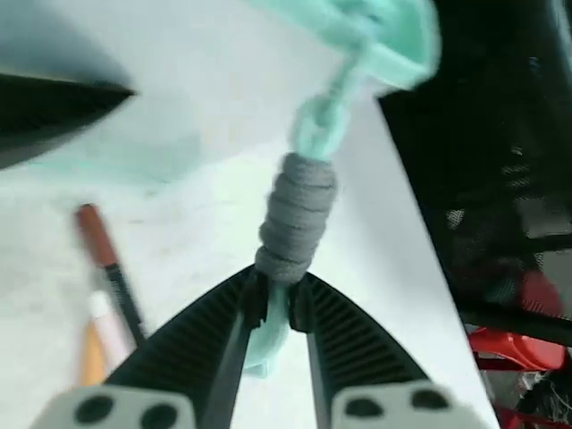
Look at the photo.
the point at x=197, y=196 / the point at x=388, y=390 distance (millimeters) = 236
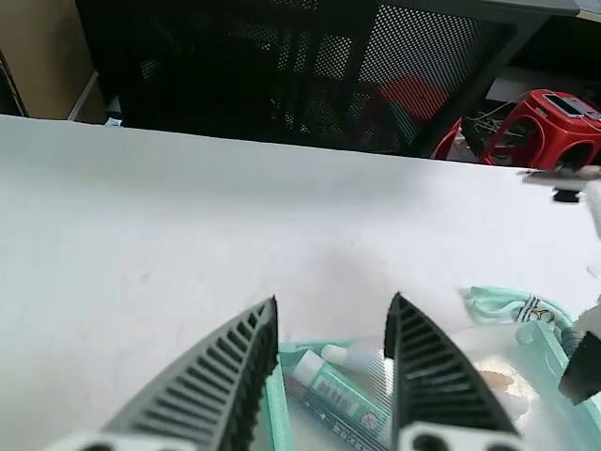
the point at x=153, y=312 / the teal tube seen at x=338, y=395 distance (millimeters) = 134
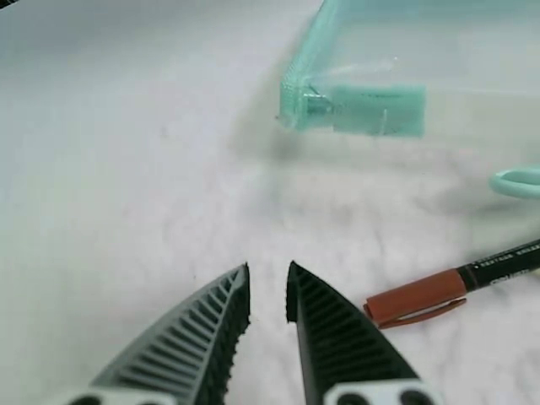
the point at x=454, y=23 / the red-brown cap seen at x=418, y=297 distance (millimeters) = 164
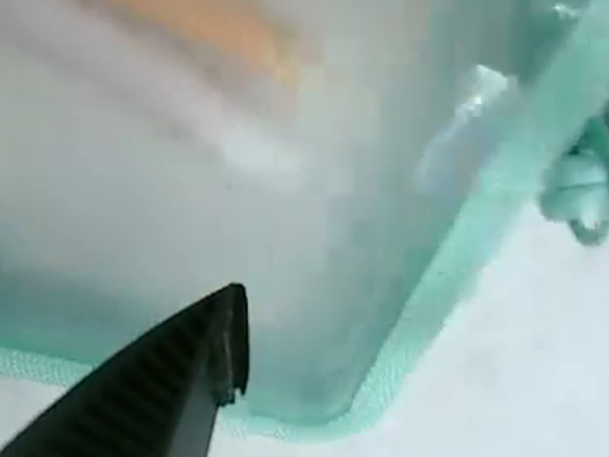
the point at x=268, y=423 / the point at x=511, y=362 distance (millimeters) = 60
